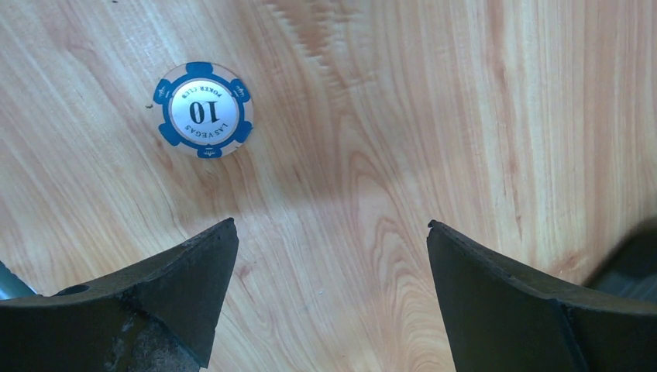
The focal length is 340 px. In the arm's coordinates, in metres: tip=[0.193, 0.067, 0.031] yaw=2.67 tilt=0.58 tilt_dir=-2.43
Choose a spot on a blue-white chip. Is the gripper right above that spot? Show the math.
Blue-white chip: at (201, 96)
Spot straight below the gripper: (320, 206)
Offset right in the picture ≈ -0.051 m
Offset up in the picture ≈ 0.055 m
Picture right, in the arm's axes = (cos(yaw), sin(yaw)) = (cos(2.67), sin(2.67)) = (-0.891, 0.454)
Picture up, in the arm's axes = (-sin(yaw), cos(yaw)) = (-0.454, -0.891)
Move = offset right * picture right + offset up * picture up = -0.051 * (-0.891, 0.454) + 0.055 * (-0.454, -0.891) = (0.020, -0.072) m
Target = tip + move = (0.193, 0.067) + (0.020, -0.072) = (0.213, -0.005) m
Distance to move = sqrt(0.020^2 + (-0.072)^2) = 0.075 m
Lined up (within 0.02 m)? 0.075 >= 0.02, so no
